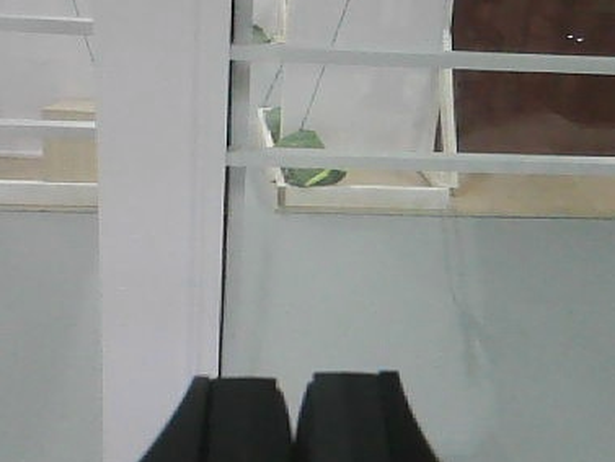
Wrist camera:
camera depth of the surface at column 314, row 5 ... 476 mm
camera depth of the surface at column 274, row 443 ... 98 mm
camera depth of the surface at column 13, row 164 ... 503 mm
